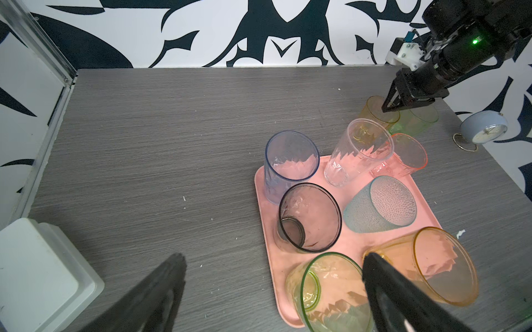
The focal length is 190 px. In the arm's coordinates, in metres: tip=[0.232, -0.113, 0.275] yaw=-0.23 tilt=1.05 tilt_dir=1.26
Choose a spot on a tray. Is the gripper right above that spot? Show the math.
Tray: at (353, 243)
Where the gripper would land: (249, 281)
Error right in the picture: about 0.202 m
Error up in the picture: about 0.059 m
Picture right, in the arm's axes = (cos(yaw), sin(yaw)) = (cos(-0.23), sin(-0.23)) = (0.974, -0.228)
Picture up, in the arm's axes = (-sin(yaw), cos(yaw)) = (0.228, 0.974)
Move = error right * picture right + error up * picture up = 0.202 * (0.974, -0.228) + 0.059 * (0.228, 0.974) = (0.210, 0.011) m
Target = tip + move = (0.232, -0.113) + (0.210, 0.011) = (0.442, -0.102) m
Length of the move = sqrt(0.210^2 + 0.011^2) = 0.210 m
Lined up (within 0.02 m)? 0.210 >= 0.02, so no
